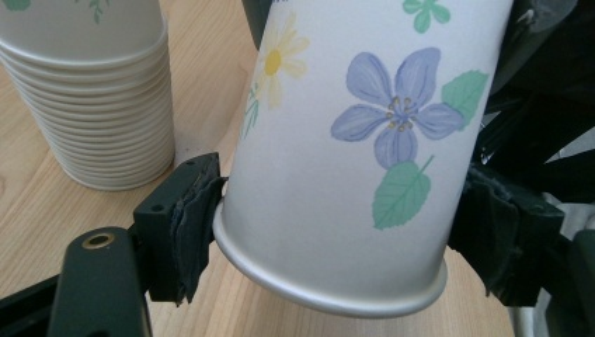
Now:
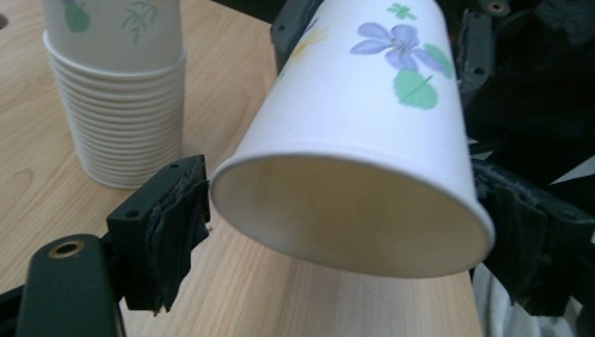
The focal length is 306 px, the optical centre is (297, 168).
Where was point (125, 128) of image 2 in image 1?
[103, 126]
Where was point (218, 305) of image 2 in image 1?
[228, 317]
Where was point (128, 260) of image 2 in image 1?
on the gripper
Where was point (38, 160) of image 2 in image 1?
[10, 163]
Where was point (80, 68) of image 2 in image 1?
[33, 57]
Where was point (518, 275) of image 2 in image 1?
on the gripper
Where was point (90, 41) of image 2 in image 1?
[38, 22]
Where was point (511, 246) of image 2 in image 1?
on the gripper
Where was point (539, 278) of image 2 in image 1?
on the gripper
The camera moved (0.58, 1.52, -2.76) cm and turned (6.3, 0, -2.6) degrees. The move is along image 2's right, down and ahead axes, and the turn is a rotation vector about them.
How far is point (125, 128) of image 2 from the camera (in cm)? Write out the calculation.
Same point in image 1: (103, 126)
Lens distortion: small
Without the rotation = (103, 126) rotated by (-6.3, 0, 2.6) degrees = (106, 151)
Shift in y = 151 - 128 = 23 px
Pixels from centre = 151 - 168 = -17 px
Depth = (focal length * move down - pixels from centre * move ahead) / shift = (306 * 1.52 - (-17) * (-2.76)) / 23 = (465.12 - 46.92) / 23 = 418.2 / 23 = 18.2 cm
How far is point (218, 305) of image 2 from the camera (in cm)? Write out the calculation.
Same point in image 1: (228, 317)
Lens distortion: small
Without the rotation = (228, 317) rotated by (-6.3, 0, 2.6) degrees = (216, 358)
Shift in y = 358 - 305 = 53 px
Pixels from centre = 358 - 168 = 190 px
Depth = (focal length * move down - pixels from centre * move ahead) / shift = (306 * 1.52 - 190 * (-2.76)) / 53 = (465.12 - (-524.4)) / 53 = 989.52 / 53 = 18.7 cm
